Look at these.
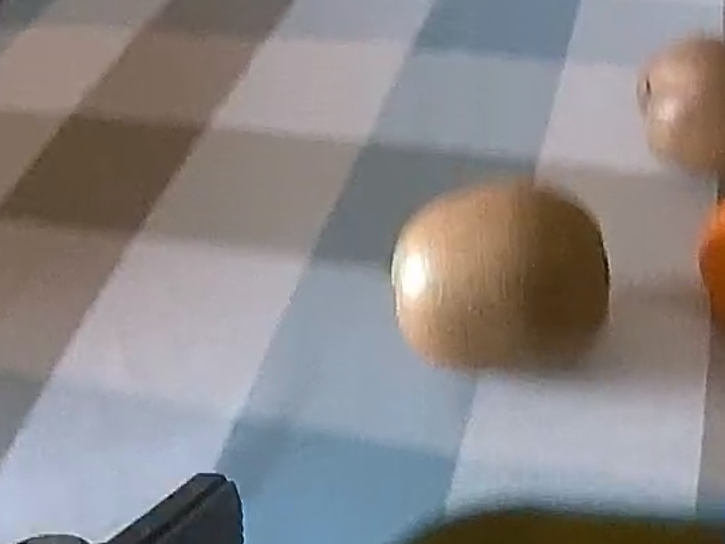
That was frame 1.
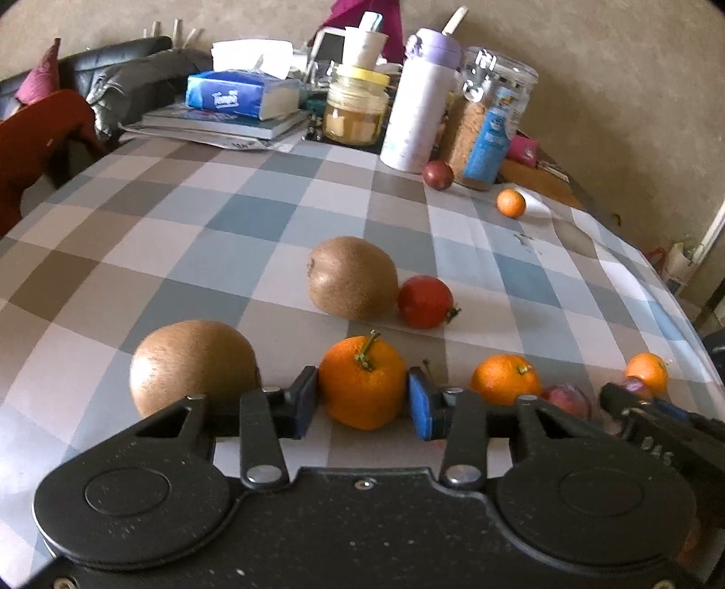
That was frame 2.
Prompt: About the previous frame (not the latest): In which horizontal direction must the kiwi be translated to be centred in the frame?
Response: left

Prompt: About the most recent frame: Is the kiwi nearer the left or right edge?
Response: left

